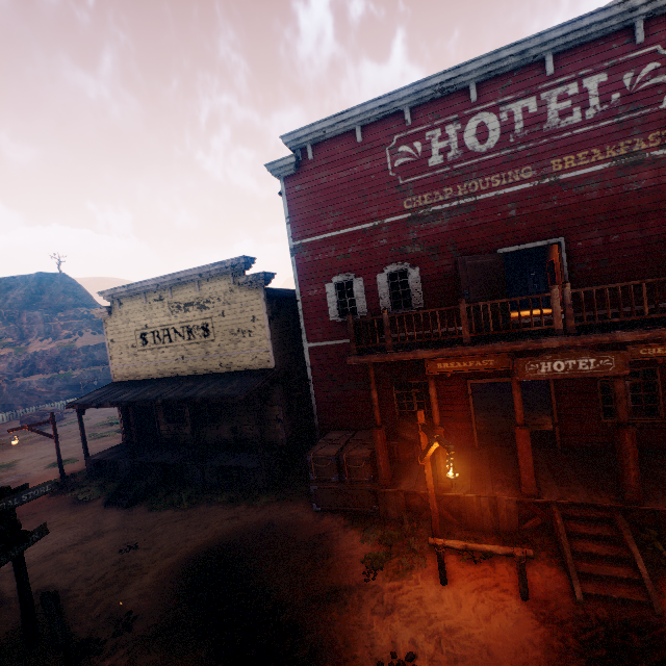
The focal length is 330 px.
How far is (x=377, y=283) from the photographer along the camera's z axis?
1188 centimetres

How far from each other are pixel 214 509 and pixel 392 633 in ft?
24.4

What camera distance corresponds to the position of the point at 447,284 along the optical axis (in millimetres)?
10992

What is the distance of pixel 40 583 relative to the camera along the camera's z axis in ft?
29.3

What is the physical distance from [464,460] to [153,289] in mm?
14931

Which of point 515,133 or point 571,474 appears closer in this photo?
point 571,474

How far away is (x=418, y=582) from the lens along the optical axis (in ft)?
23.7

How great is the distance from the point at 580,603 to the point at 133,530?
477 inches

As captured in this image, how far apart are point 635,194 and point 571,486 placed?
7.92m

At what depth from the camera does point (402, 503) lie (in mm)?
9305

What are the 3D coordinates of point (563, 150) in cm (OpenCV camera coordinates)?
(658, -521, 951)

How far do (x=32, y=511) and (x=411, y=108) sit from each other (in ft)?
67.8

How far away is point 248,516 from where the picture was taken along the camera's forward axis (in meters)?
10.7

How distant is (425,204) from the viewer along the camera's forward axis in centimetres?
1104

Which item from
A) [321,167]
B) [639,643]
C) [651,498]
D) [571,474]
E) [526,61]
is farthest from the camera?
[321,167]

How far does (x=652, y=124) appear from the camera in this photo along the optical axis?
8742mm

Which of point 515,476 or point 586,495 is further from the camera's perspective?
point 515,476

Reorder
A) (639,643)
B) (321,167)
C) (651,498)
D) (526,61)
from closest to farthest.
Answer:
(639,643) → (651,498) → (526,61) → (321,167)

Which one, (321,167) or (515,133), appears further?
(321,167)

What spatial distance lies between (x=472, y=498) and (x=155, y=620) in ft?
25.5

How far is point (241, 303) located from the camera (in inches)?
553

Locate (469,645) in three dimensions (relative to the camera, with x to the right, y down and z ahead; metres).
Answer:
(2.36, 5.39, 5.74)

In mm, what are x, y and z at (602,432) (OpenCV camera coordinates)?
(7889, 2914, 9766)
